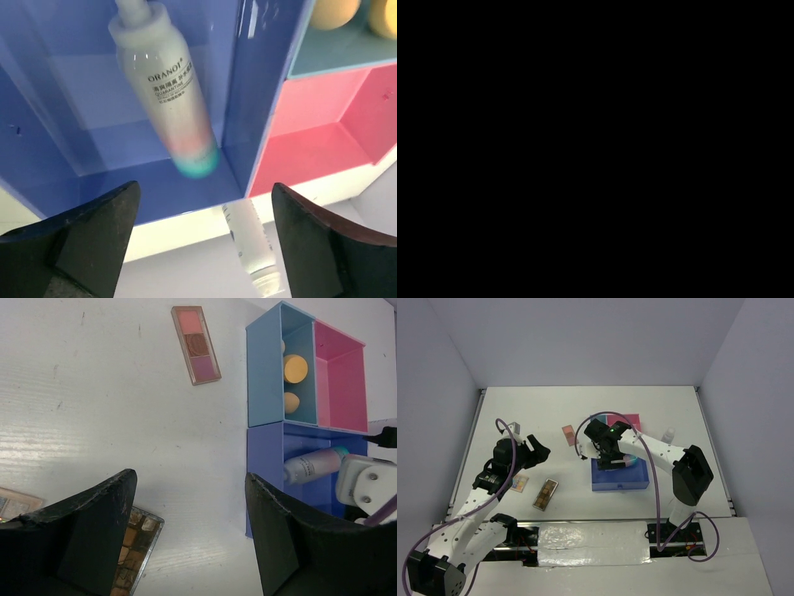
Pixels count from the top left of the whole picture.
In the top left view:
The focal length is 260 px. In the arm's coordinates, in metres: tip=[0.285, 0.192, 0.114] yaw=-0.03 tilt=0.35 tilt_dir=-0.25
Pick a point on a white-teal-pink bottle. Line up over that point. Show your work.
White-teal-pink bottle: pixel (165, 92)
Where the gripper would land: (181, 123)
Gap right in the image ≈ -0.006 m
Gap up in the image ≈ 0.028 m
Image right, in the arm's axes = (cos(yaw), sin(yaw)) = (cos(-0.03), sin(-0.03)) = (1.000, -0.030)
Image up, in the arm's axes = (-sin(yaw), cos(yaw)) = (0.030, 1.000)
Move = gap right × image right + gap up × image up = -0.006 × (1.000, -0.030) + 0.028 × (0.030, 1.000) = (-0.005, 0.028) m
New position = tip + move = (0.285, 0.192) + (-0.005, 0.028) = (0.280, 0.220) m
Length of the move = √((-0.005)² + 0.028²) = 0.028 m
Lined up to begin with (within 0.02 m)? 0.028 ≥ 0.02, so no
